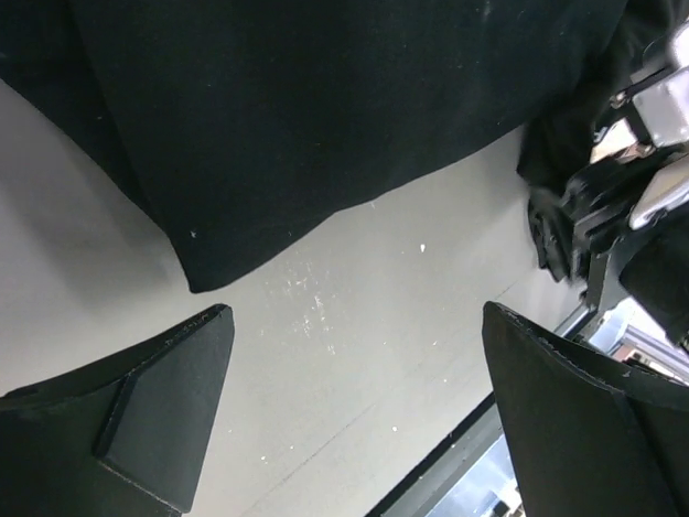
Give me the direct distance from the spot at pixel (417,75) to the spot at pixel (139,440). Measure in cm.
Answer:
12 cm
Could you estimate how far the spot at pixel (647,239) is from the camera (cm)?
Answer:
19 cm
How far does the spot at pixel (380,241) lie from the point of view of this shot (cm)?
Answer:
23 cm
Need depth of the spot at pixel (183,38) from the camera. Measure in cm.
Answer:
10 cm
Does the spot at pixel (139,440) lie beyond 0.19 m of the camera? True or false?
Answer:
False
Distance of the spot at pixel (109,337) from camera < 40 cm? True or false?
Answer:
True
